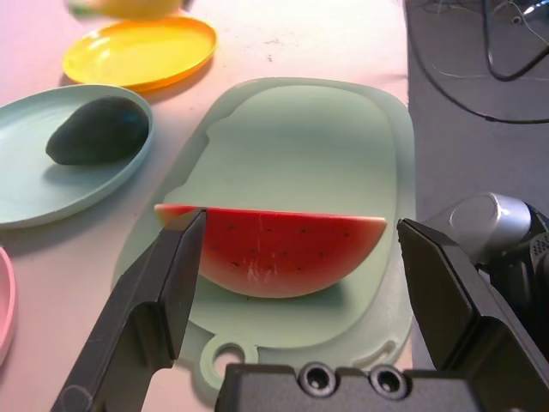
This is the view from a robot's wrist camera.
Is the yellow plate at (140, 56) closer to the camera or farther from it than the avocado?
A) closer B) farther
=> B
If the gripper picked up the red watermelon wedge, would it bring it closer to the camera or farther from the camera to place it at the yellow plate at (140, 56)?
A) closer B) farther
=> B
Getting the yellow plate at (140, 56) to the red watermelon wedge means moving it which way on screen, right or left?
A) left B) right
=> B
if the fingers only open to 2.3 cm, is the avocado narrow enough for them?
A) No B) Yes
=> A
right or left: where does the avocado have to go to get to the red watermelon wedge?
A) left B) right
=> B
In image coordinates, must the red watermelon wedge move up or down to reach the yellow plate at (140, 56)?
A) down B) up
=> B
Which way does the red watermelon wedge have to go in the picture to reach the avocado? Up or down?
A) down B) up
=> B
